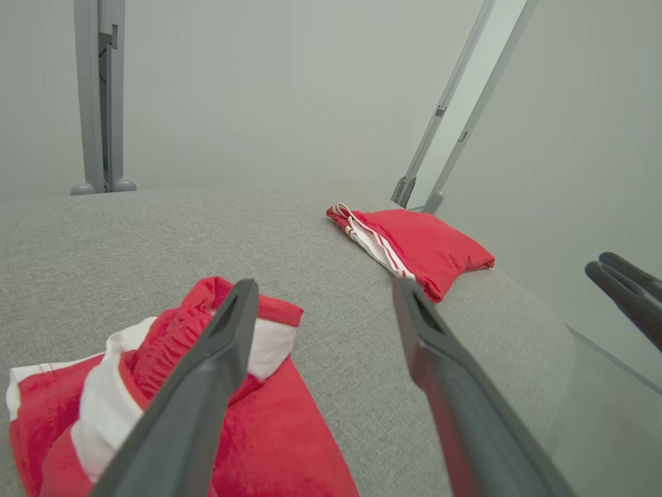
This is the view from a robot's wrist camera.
Question: What's the distance to the garment seen at (287, 442) from the camera position in cm?
Answer: 17.5 centimeters

Question: Okay, the spot at (315, 284) versus the spot at (515, 83): which one's closer to the camera?
Answer: the spot at (315, 284)

Question: does the camera sit more than 200 centimeters from the spot at (436, 25)
Answer: no

Question: distance camera the spot at (275, 17)
(Unit: cm)
Answer: 69.1 centimeters

Question: Where along the depth axis is the spot at (367, 116), counting from the camera in cm?
Answer: 102.2 centimeters

Question: From the garment seen at (287, 442), how far is the spot at (515, 83) in cm?
Answer: 120.0 centimeters

